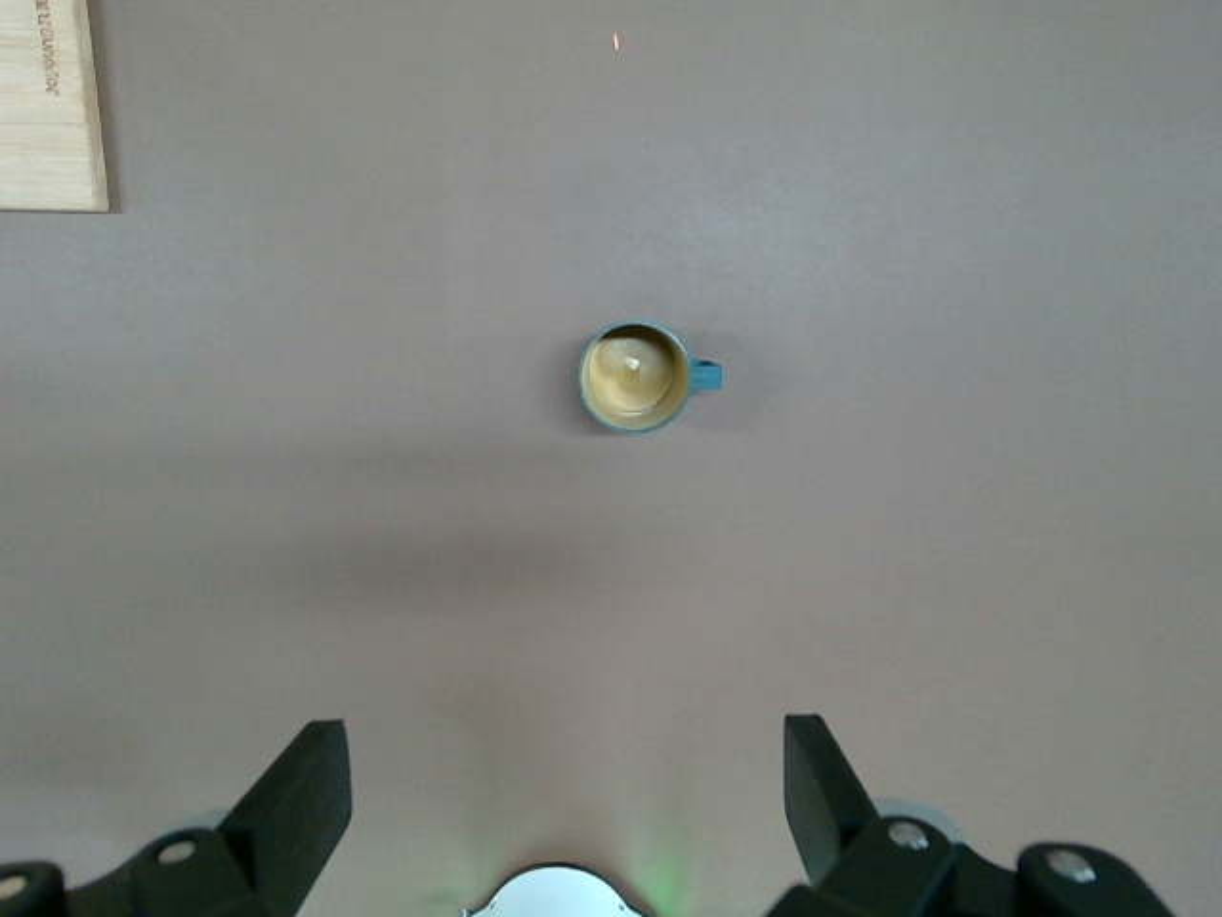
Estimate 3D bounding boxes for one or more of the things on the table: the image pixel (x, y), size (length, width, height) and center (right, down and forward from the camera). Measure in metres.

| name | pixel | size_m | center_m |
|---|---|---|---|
| blue mug | [634, 377] | [0.101, 0.088, 0.051] | [0.025, -0.070, 0.602] |

